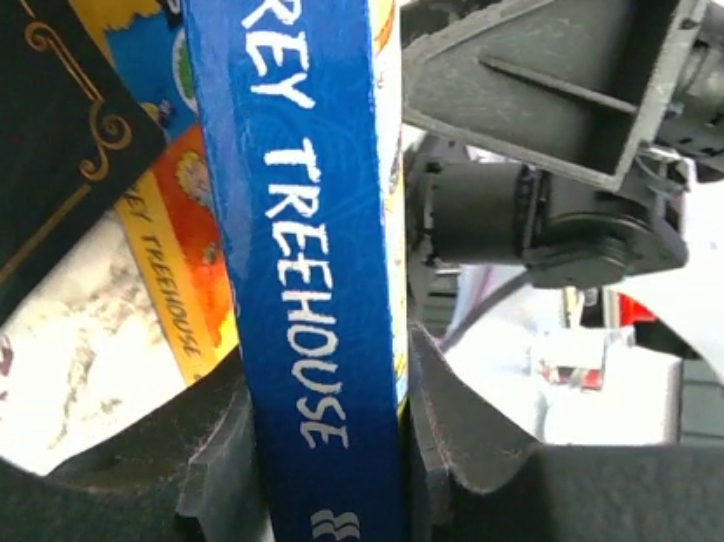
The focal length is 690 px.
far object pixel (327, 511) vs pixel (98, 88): pixel (98, 88)
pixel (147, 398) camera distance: 22.4 centimeters
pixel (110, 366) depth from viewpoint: 21.0 centimeters
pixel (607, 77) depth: 20.3 centimeters
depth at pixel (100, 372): 20.6 centimeters
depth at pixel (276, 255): 8.8 centimeters
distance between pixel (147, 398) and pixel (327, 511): 13.5 centimeters
